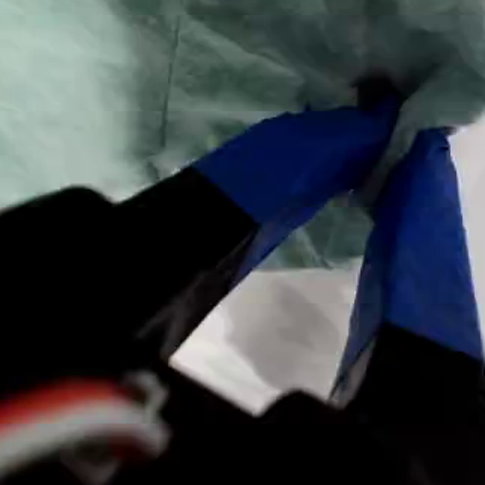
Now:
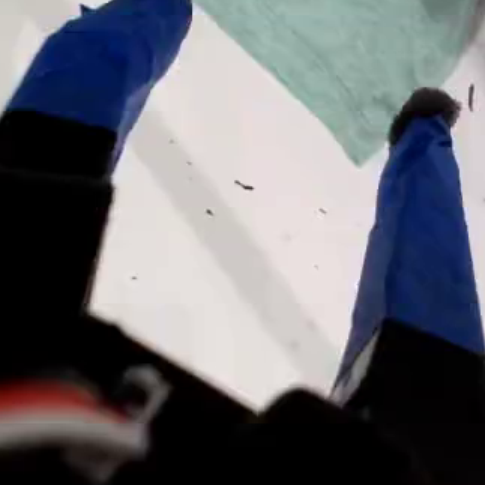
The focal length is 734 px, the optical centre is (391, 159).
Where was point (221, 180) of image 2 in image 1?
out of view
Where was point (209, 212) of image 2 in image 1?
out of view
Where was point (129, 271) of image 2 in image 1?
out of view
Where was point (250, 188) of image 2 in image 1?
out of view
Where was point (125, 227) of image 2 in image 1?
out of view
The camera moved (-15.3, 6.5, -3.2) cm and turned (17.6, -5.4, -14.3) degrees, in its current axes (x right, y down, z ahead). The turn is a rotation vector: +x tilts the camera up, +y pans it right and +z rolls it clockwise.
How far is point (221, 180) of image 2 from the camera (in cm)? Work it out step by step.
In image 1: out of view, so can't triangulate
Estimated depth ≈ 35.6 cm
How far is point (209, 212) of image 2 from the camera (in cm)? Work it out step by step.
In image 1: out of view, so can't triangulate
Estimated depth ≈ 36.7 cm
